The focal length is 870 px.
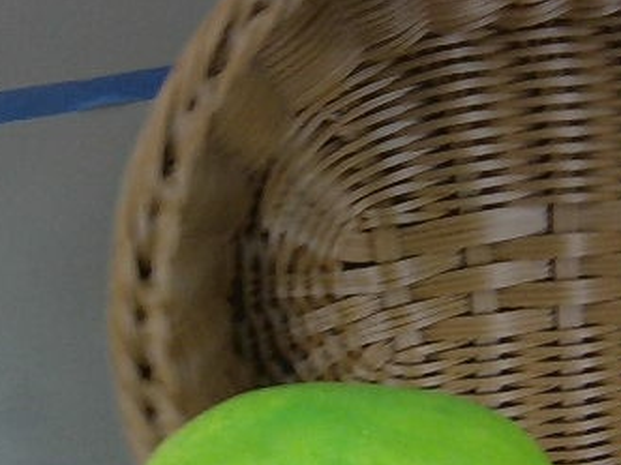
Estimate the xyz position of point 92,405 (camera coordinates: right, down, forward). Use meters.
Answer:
(-0.075, 0.059, 0.293)

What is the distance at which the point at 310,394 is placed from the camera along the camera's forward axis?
149mm

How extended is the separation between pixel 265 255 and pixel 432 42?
0.090m

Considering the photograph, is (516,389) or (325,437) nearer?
(325,437)

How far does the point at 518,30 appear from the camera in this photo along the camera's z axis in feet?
0.991

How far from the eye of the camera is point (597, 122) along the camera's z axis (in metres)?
0.309

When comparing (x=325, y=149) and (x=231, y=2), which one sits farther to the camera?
(x=325, y=149)

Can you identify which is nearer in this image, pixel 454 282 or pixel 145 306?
pixel 145 306

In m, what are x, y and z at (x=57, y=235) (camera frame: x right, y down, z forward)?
(-0.084, 0.001, 0.285)

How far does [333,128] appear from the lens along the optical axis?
0.290m

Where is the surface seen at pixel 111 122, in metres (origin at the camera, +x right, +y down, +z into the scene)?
(-0.065, -0.036, 0.285)

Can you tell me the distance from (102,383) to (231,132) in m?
0.104

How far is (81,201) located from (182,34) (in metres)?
0.064

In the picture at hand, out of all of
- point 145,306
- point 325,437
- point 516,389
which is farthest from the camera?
point 516,389

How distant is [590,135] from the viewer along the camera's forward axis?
30.8cm

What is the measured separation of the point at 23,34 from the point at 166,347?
0.119 m

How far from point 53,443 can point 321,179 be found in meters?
0.129

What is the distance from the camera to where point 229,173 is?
10.39 inches

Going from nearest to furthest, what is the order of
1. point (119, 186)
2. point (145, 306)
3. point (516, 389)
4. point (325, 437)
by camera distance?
1. point (325, 437)
2. point (145, 306)
3. point (119, 186)
4. point (516, 389)

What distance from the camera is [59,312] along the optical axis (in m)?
0.288

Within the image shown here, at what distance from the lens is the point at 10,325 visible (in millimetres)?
286

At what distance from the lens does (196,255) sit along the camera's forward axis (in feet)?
0.823

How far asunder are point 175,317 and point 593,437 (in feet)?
0.549
